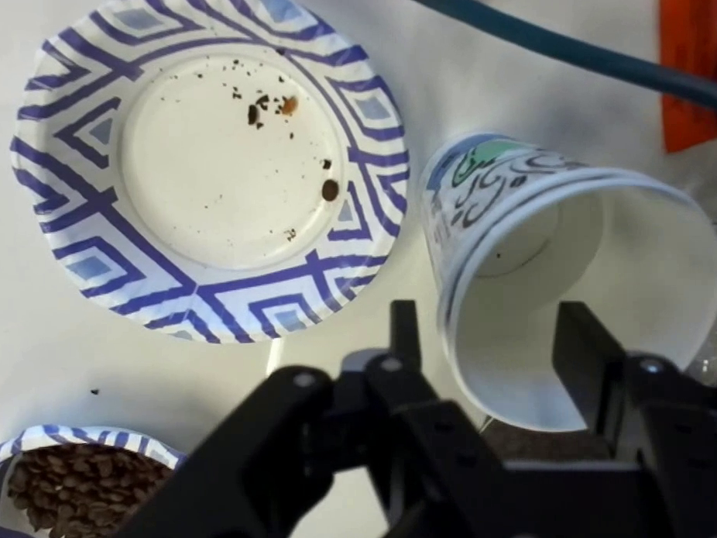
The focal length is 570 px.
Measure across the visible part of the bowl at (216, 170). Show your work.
Real size ≈ 15.0 cm
Edges: (14, 171), (409, 171)
Apparent size = 409 − 14 = 395 px
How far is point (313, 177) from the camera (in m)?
0.267
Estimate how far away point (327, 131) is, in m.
0.257
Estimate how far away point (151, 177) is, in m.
0.255
